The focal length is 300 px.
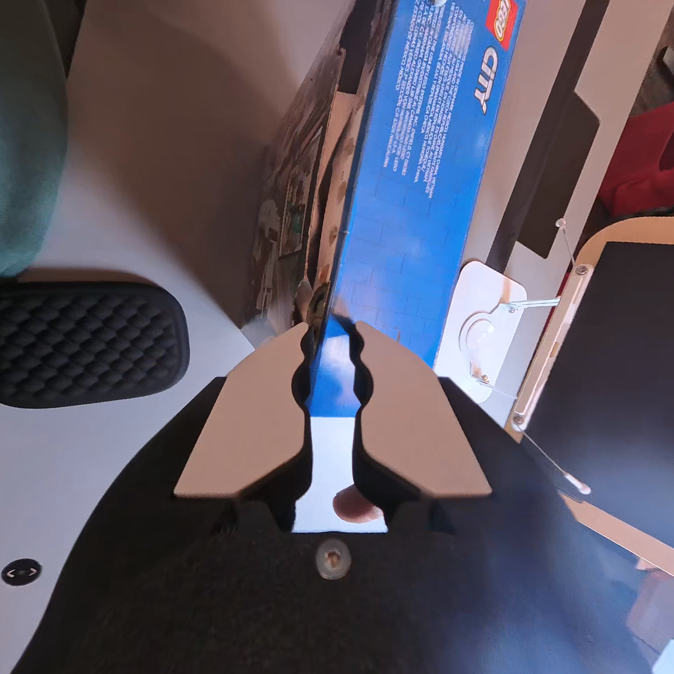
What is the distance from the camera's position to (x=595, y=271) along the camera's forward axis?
36.1 centimetres

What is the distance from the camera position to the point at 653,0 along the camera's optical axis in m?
0.550

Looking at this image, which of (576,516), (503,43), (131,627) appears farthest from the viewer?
(576,516)

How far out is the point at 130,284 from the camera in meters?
0.316

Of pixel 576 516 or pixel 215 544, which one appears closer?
pixel 215 544

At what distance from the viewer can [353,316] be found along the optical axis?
144mm

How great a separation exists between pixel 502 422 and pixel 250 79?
26.33 inches

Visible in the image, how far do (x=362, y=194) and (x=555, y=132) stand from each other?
23.21 inches

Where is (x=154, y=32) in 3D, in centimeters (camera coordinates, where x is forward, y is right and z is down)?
(30.2, -17.8, -29.5)

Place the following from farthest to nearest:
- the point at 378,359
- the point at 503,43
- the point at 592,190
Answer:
the point at 592,190
the point at 503,43
the point at 378,359

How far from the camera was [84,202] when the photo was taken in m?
0.303

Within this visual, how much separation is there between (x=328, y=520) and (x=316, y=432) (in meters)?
0.162

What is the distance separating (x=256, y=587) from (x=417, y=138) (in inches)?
6.53

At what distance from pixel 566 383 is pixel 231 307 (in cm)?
40.6

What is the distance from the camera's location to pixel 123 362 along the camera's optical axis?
1.052 ft

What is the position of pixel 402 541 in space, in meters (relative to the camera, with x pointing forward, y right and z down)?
(0.051, 0.011, 0.035)

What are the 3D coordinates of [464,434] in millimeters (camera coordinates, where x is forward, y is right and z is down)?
(76, 32, 25)

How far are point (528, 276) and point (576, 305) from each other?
0.218 m

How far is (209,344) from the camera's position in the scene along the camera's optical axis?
37.0 cm

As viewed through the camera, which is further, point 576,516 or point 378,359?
point 576,516

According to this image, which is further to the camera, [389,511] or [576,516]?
[576,516]

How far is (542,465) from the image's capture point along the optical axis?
0.351m

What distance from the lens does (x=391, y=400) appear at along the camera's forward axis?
0.086 m
